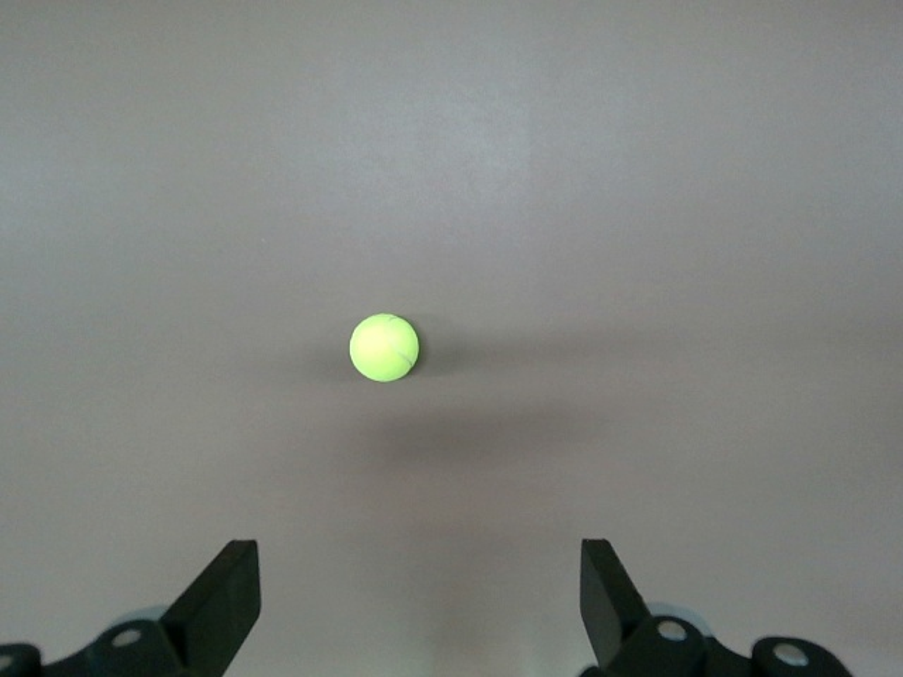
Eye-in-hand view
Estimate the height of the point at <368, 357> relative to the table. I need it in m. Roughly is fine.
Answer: 0.05 m.
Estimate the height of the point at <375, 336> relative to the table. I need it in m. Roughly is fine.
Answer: 0.04 m.
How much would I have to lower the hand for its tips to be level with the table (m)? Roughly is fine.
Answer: 0.39 m.
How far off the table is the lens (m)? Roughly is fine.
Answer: 0.54 m.
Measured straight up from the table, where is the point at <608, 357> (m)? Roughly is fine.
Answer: 0.00 m.
